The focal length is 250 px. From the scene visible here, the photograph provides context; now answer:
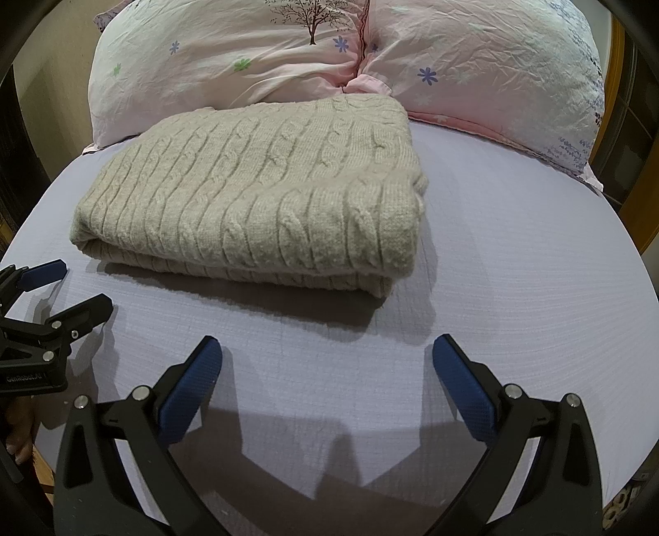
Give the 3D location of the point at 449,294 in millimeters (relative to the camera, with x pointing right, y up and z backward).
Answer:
(67, -12, -128)

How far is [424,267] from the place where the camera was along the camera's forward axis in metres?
0.138

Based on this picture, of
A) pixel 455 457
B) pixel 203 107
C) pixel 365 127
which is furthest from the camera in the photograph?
pixel 203 107

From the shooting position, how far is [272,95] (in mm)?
264

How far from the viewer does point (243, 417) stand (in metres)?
0.092

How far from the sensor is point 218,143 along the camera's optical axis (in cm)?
13.0

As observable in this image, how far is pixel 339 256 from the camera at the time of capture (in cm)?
9.9

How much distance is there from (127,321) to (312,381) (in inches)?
4.51

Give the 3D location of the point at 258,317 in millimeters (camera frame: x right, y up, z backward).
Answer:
(-34, -22, -120)

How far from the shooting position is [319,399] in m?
0.097

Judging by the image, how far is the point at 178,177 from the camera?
118 millimetres

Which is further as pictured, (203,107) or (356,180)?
(203,107)

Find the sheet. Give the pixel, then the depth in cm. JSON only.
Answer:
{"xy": [515, 268], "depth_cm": 14.3}

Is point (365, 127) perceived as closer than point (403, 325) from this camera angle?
No

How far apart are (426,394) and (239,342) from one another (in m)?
0.089

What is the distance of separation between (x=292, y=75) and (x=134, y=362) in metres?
0.326

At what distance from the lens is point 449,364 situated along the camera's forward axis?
91mm

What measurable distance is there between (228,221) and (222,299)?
44 millimetres
